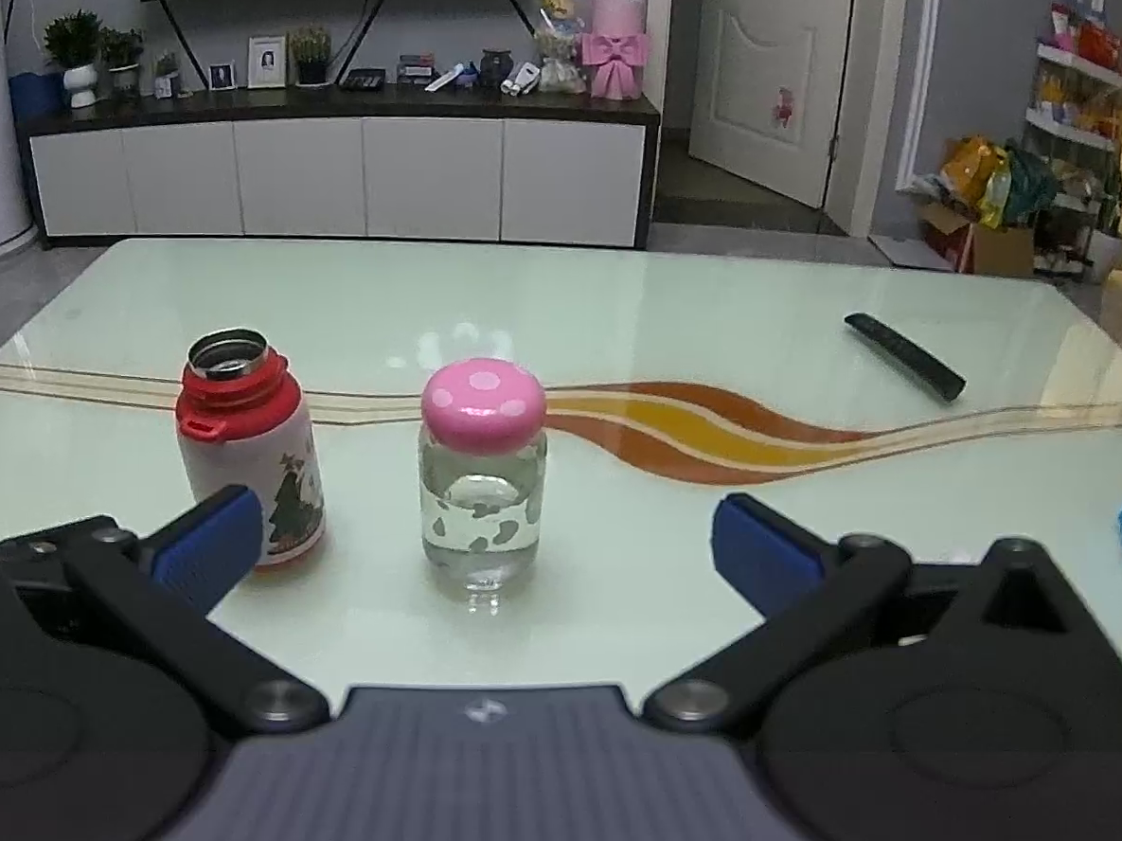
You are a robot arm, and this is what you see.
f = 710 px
1. An arm moving in from the image's left side grabs the first object it reaches horizontally. Which is it, the pink cap at 483,404 or the black remote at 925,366?
A: the pink cap
B: the black remote
A: the pink cap
2. To narrow the gap between the pink cap at 483,404 and the black remote by nudging only the black remote, which side of the black remote do you touch, left or right, in the camera's view?
A: left
B: right
B: right
3. Would the black remote need a longer hook than the pink cap at 483,404 to pull it in to the camera?
A: no
B: yes
B: yes
4. If a ripple spread out evenly in all directions from the camera, which object would it pass first, the black remote or the pink cap at 483,404?
A: the black remote
B: the pink cap
B: the pink cap
